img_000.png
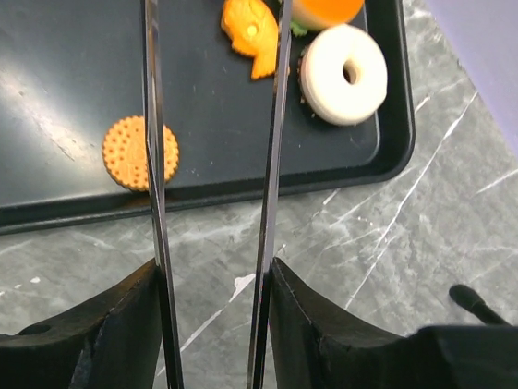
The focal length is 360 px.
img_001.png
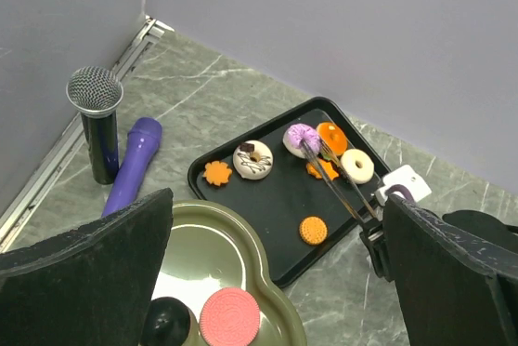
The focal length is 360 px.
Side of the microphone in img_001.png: left.
